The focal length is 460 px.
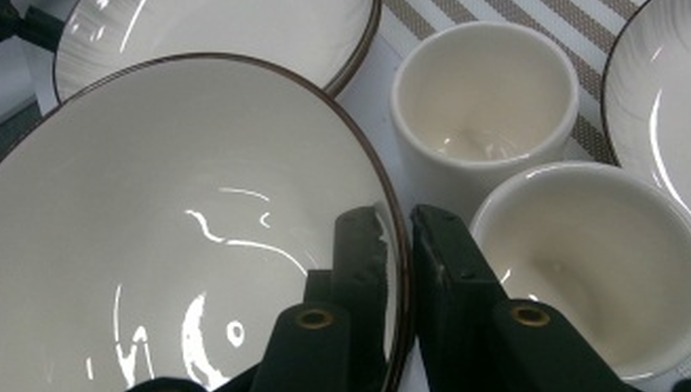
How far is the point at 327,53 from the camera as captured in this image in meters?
0.248

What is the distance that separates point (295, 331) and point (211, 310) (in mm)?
116

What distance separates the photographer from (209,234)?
17.3 cm

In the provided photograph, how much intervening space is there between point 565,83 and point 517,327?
111 mm

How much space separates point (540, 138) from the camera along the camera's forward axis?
179 millimetres

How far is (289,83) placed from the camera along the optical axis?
0.100 metres

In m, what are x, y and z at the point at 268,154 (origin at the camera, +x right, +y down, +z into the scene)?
(-0.025, -0.013, 0.148)

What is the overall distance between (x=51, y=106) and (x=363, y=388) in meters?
0.306

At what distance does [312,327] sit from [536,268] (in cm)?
13.6

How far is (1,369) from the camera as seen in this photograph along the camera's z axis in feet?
0.363

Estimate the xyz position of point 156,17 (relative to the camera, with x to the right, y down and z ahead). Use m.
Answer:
(-0.118, -0.112, 0.291)

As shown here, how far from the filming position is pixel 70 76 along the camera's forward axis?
0.253 metres

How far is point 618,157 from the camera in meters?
0.176

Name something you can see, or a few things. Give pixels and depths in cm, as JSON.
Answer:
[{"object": "cups", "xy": [603, 260], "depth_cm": 15.0}]

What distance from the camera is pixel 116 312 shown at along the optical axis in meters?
0.164

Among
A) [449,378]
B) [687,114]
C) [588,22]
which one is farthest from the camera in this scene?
[588,22]

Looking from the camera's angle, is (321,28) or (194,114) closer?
(194,114)

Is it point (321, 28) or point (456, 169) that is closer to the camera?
point (456, 169)
